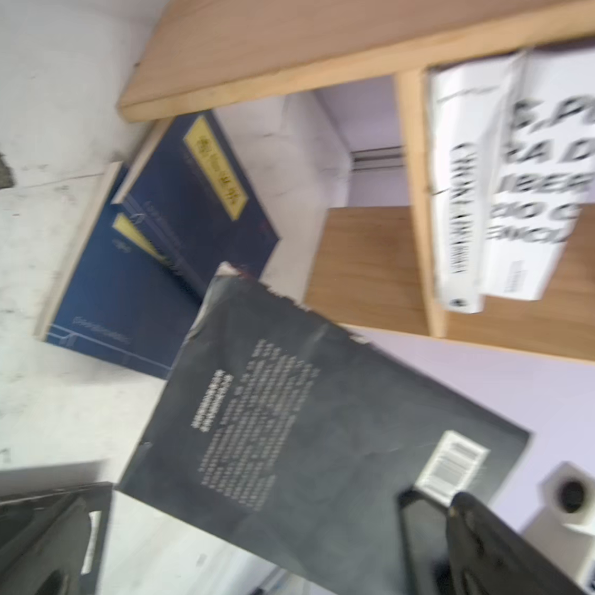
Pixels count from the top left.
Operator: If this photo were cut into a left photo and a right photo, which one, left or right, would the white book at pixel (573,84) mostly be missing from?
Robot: Left
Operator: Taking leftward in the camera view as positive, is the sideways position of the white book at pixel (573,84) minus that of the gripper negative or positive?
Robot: Negative
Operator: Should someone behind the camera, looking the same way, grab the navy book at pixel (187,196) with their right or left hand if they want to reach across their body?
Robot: Right
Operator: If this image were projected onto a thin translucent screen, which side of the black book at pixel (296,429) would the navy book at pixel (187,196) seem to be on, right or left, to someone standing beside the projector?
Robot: Left
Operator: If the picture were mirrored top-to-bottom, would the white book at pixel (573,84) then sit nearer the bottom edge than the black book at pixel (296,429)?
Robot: Yes
